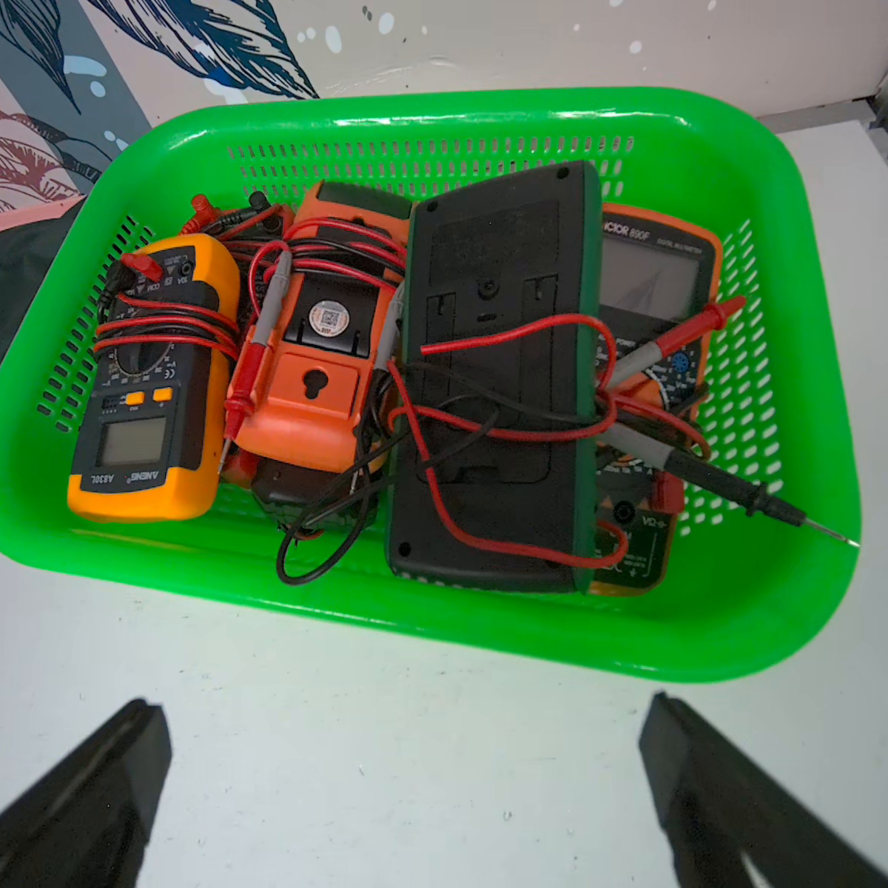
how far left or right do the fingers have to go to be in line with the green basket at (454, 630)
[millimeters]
right: 19 mm
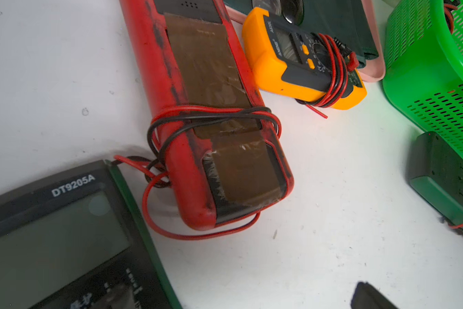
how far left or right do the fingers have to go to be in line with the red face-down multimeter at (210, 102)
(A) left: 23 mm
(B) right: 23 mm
A
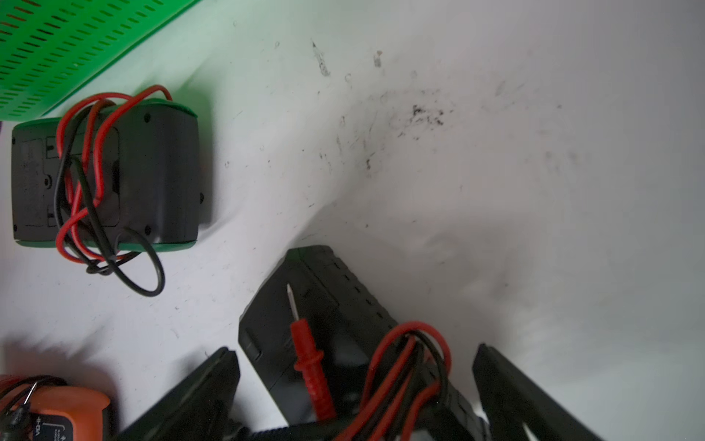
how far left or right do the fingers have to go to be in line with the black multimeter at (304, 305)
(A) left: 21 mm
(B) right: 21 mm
A
